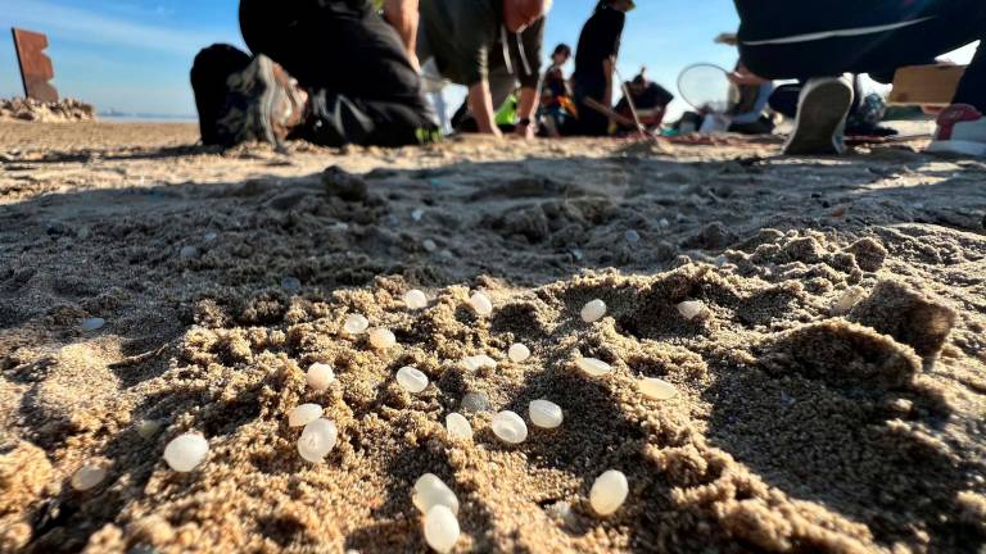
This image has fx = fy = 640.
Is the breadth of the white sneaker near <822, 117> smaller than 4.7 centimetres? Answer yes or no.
no
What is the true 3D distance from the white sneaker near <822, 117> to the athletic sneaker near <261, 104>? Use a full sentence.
The white sneaker near <822, 117> and the athletic sneaker near <261, 104> are 133 centimetres apart.
